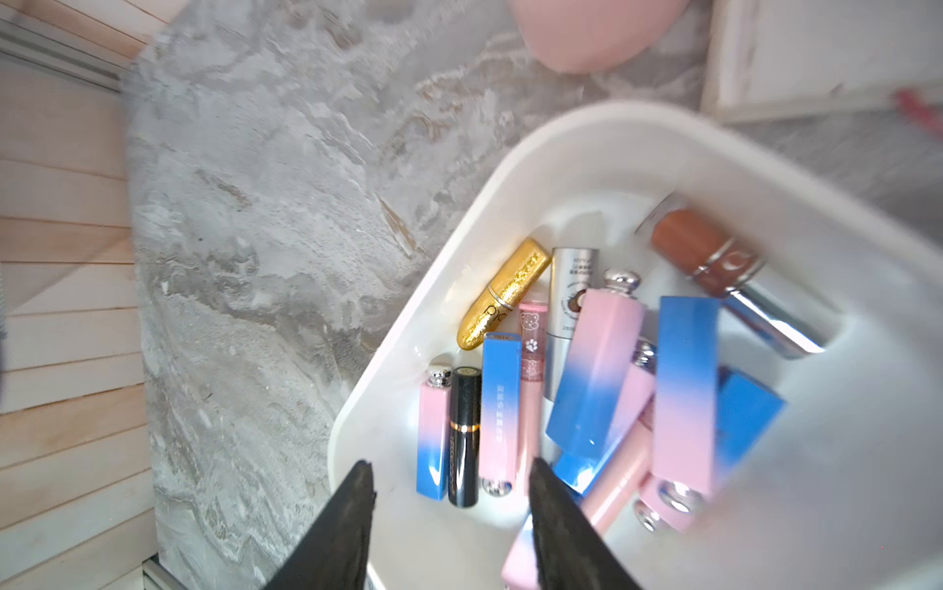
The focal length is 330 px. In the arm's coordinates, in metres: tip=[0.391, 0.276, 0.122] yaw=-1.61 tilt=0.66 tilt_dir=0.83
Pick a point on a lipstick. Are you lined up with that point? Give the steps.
Lipstick: pixel (528, 261)
Going straight down, the gripper lands at: (545, 384)
Error right in the image ≈ -0.010 m
Error up in the image ≈ 0.062 m
Image right, in the arm's axes = (cos(yaw), sin(yaw)) = (cos(-1.61), sin(-1.61)) = (-0.039, -0.999)
Image up, in the arm's axes = (-sin(yaw), cos(yaw)) = (0.999, -0.039)
Move = error right × image right + error up × image up = -0.010 × (-0.039, -0.999) + 0.062 × (0.999, -0.039) = (0.062, 0.008) m
Target = tip + move = (0.391, 0.276) + (0.062, 0.008) = (0.453, 0.284) m
Length of the move = √(0.062² + 0.008²) = 0.063 m
Lined up (within 0.02 m)? 0.063 ≥ 0.02, so no
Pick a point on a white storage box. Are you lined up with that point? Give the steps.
White storage box: pixel (826, 515)
Going straight down, the gripper lands at: (545, 384)
Error right in the image ≈ 0.114 m
Error up in the image ≈ -0.039 m
Image right, in the arm's axes = (cos(yaw), sin(yaw)) = (cos(-1.61), sin(-1.61)) = (-0.039, -0.999)
Image up, in the arm's axes = (-sin(yaw), cos(yaw)) = (0.999, -0.039)
Move = error right × image right + error up × image up = 0.114 × (-0.039, -0.999) + (-0.039) × (0.999, -0.039) = (-0.043, -0.112) m
Target = tip + move = (0.391, 0.276) + (-0.043, -0.112) = (0.348, 0.164) m
Length of the move = √((-0.043)² + (-0.112)²) = 0.120 m
Lined up (within 0.02 m)? 0.120 ≥ 0.02, so no
